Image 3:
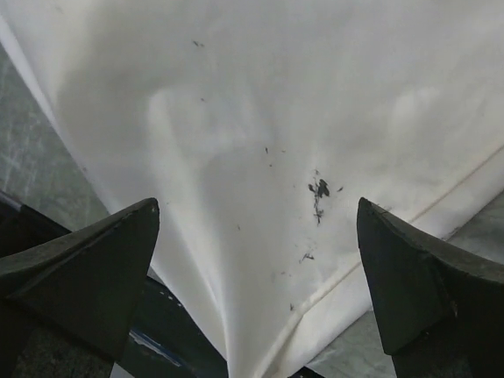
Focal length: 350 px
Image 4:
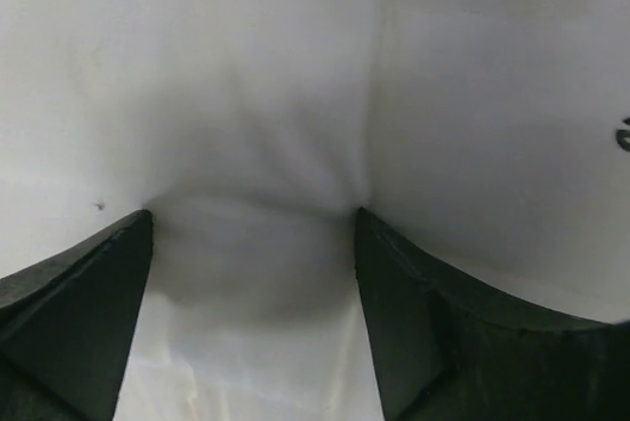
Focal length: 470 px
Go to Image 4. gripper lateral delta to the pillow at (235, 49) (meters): 0.003 to the left
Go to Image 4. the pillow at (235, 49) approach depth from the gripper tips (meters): 0.021
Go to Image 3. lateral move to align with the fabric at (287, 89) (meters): 0.017 to the right
